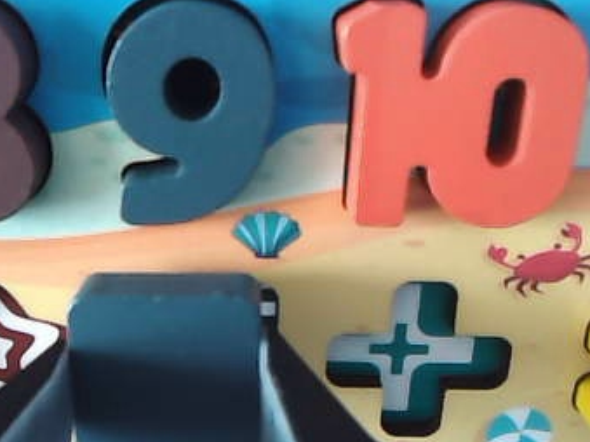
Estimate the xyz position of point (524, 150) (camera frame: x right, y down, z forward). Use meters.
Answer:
(0.038, -0.012, 0.137)

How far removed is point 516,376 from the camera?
0.163 metres

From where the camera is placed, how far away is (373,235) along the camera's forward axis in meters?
0.149

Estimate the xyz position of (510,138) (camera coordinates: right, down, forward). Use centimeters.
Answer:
(3.6, -1.4, 13.9)

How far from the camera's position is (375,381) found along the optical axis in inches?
6.44

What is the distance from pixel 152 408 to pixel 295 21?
0.219 feet

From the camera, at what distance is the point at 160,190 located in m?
0.136

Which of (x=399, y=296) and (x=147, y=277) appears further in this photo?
(x=399, y=296)

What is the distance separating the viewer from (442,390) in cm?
16.5

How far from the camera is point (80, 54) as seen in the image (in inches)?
5.19

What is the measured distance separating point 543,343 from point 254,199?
2.52 inches

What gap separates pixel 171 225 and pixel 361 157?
0.121 ft

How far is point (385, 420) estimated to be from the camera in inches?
6.63

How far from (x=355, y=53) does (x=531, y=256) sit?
54mm

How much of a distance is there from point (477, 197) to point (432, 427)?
0.178ft

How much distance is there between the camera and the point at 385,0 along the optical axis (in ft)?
0.425

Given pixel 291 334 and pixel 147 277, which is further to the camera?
pixel 291 334

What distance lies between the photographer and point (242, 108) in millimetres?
131

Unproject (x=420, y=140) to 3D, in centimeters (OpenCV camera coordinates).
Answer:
(2.1, -1.4, 13.5)

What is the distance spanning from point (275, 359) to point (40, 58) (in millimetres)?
66

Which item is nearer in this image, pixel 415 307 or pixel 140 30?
pixel 140 30
